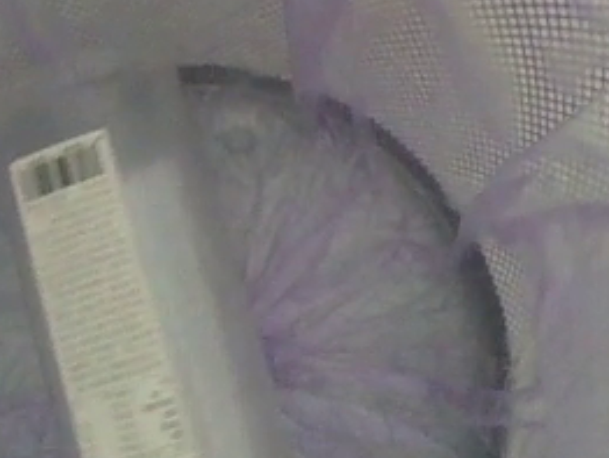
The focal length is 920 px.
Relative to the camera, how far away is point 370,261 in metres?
0.334

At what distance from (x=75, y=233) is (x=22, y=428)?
8.9 cm

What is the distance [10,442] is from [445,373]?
5.94 inches

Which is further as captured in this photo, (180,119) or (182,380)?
(180,119)

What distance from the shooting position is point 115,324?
0.854ft

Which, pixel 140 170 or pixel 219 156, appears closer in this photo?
pixel 140 170

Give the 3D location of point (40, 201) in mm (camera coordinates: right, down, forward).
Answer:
(-77, -8, 268)

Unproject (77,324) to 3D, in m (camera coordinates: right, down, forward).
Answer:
(-0.064, 0.026, 0.260)

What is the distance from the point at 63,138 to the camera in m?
0.273

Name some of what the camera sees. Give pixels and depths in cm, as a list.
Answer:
- labelled bottle (145,384): 25.8 cm

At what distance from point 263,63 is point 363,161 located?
53mm

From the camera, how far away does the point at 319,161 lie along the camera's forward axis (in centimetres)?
33.9

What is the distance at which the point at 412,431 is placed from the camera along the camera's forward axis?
32.4cm

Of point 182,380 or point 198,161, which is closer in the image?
point 182,380

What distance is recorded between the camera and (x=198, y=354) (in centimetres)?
26.9

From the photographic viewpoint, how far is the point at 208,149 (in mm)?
329

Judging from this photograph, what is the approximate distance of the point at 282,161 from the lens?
13.25 inches

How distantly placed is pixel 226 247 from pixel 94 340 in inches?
2.59
